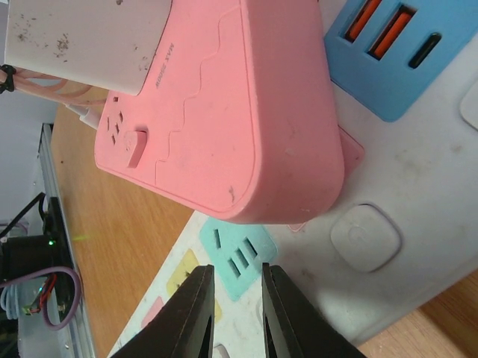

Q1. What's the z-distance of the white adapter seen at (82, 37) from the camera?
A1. 9.1 centimeters

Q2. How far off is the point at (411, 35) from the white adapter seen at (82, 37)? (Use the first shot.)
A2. 9.3 centimeters

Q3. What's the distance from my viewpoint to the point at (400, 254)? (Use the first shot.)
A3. 6.8 centimeters

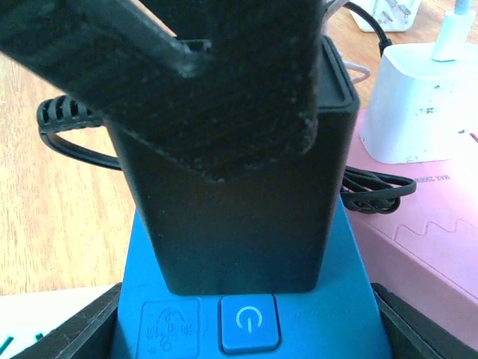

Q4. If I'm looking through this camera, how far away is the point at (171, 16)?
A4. 6.3 centimeters

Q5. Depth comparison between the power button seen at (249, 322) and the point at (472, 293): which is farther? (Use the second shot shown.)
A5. the point at (472, 293)

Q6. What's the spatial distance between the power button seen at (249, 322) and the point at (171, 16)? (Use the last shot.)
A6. 6.3 centimeters

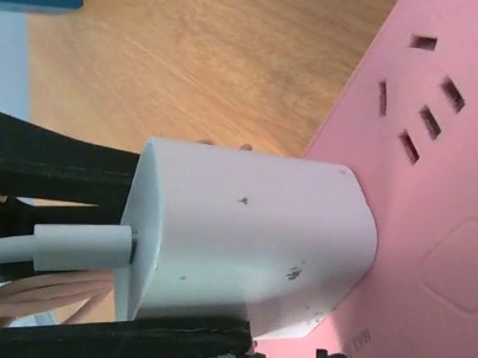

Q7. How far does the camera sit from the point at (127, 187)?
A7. 10.3 centimeters

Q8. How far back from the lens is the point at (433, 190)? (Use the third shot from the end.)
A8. 6.3 centimeters

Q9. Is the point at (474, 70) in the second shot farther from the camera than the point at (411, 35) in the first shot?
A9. yes

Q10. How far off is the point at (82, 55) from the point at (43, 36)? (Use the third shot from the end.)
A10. 1.1 centimeters

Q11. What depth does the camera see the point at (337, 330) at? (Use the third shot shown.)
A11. 9.9 centimeters

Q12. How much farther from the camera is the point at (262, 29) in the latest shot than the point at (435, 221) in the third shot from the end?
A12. 12.5 centimeters

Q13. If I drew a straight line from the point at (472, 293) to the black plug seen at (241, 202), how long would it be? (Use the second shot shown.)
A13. 9.3 centimeters

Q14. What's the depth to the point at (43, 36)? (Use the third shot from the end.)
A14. 8.6 centimeters

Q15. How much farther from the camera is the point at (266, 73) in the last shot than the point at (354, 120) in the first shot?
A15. 11.2 centimeters

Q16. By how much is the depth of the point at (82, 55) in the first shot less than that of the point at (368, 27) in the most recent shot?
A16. 5.1 centimeters

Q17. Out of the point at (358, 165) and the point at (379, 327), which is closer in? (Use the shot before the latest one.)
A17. the point at (379, 327)

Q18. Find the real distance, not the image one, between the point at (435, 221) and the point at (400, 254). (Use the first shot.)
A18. 1.1 centimeters

